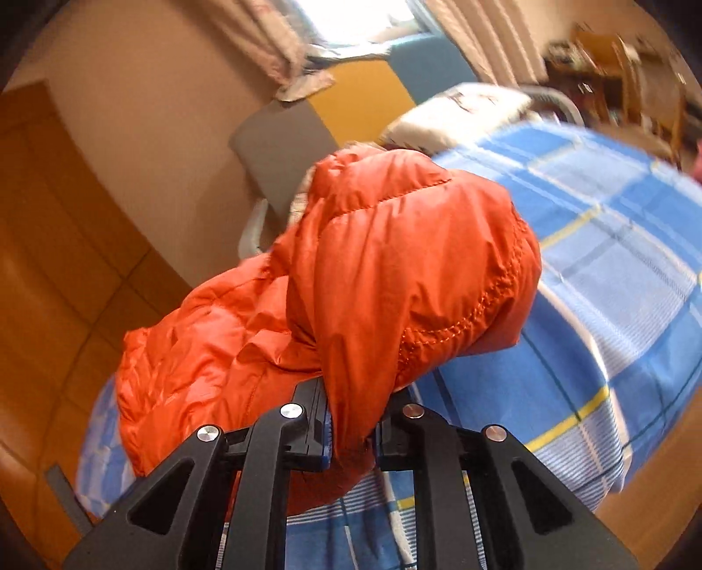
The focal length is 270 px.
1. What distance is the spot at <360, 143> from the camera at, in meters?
Along the camera's viewing axis, the spot at <360, 143> is 0.931 meters out.
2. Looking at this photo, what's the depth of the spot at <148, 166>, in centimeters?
From the viewpoint of this photo, the spot at <148, 166> is 108.4 centimeters away.
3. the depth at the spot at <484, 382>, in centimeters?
The spot at <484, 382> has a depth from the camera of 19.4 centimeters.
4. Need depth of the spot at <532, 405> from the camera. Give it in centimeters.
The depth of the spot at <532, 405> is 16.7 centimeters.
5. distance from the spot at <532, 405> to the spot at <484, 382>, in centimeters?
The segment joining the spot at <532, 405> and the spot at <484, 382> has a length of 4.8 centimeters.
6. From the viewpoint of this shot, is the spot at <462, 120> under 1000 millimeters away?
yes
